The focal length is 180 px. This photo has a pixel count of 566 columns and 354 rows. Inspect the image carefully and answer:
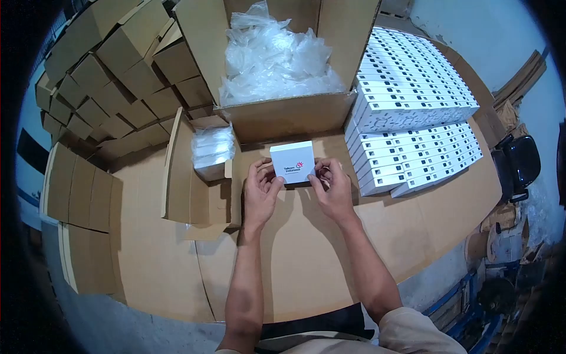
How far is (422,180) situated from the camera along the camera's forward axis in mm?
353

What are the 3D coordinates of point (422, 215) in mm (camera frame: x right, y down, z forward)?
(347, 139, 393)

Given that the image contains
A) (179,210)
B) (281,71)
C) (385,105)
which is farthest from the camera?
(281,71)

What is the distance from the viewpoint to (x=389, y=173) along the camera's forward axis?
13.93 inches

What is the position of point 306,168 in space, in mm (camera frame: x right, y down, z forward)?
(24, 8, 374)

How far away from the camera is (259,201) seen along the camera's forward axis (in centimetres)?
33.4

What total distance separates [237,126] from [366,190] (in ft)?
1.079

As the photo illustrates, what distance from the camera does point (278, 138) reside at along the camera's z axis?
18.48 inches

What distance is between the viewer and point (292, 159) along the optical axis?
14.34 inches

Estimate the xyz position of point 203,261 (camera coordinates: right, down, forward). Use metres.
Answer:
(-0.216, 0.227, 0.343)

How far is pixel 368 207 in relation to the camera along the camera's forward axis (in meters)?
0.411

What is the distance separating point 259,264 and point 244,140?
0.951 ft

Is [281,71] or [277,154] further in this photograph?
[281,71]

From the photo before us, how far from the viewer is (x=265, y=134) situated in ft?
1.442

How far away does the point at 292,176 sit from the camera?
382 millimetres

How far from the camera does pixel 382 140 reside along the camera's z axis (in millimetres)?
387

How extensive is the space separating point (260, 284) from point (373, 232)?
284 millimetres

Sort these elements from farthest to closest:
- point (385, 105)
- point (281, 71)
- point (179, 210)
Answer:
point (281, 71), point (385, 105), point (179, 210)

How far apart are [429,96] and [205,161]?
0.560 metres

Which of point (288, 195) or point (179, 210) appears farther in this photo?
point (288, 195)

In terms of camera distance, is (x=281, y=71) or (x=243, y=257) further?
(x=281, y=71)

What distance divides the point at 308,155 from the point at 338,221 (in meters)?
0.144

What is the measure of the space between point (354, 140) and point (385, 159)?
0.088 m
